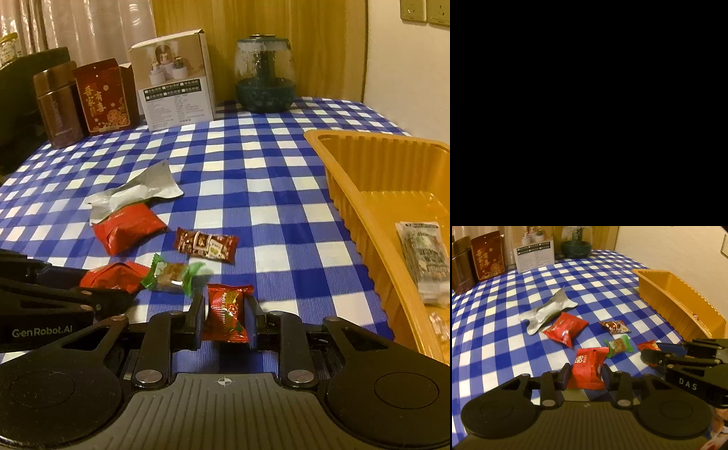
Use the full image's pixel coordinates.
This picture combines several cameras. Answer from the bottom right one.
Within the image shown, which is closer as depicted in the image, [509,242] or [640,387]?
[640,387]

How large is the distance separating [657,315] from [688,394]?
243mm

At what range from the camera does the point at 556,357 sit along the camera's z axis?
0.178 meters

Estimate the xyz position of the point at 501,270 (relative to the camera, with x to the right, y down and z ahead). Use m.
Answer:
(-0.292, -0.221, 0.328)

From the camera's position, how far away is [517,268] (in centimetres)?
33.7

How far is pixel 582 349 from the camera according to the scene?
164 mm

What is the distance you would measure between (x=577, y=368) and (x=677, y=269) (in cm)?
53.0

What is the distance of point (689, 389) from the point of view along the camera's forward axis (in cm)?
7.6

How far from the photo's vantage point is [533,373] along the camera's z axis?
158 mm

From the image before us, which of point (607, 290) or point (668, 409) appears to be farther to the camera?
point (607, 290)

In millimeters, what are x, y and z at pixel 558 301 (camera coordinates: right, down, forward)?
(-53, -64, 235)

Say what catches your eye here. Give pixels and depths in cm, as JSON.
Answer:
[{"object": "red packet", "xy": [565, 327], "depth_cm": 18.5}, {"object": "cloth", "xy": [607, 283], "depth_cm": 33.0}]

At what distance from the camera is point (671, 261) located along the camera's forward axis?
371 millimetres

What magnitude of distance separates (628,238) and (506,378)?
2.399 feet

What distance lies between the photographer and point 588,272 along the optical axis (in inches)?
14.38

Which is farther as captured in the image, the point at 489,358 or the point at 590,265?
the point at 590,265

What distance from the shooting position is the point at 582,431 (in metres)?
0.042

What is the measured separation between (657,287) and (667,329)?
91mm
